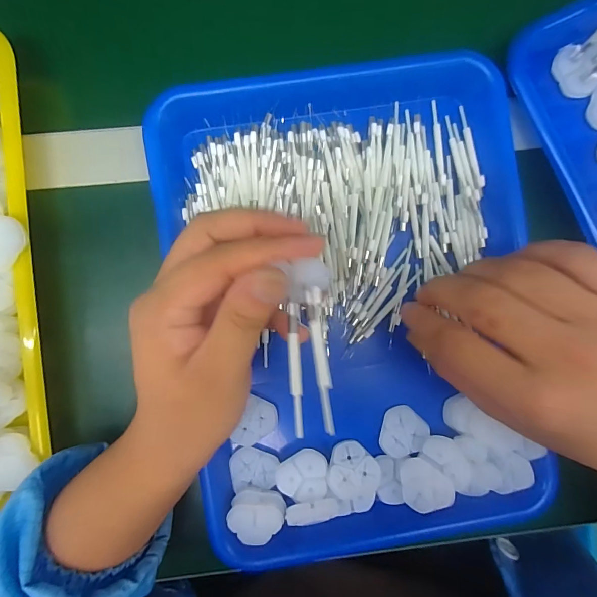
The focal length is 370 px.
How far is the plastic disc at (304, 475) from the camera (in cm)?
26.1
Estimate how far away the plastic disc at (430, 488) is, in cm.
26.0
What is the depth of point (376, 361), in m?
0.247
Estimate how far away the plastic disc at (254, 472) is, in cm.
26.9
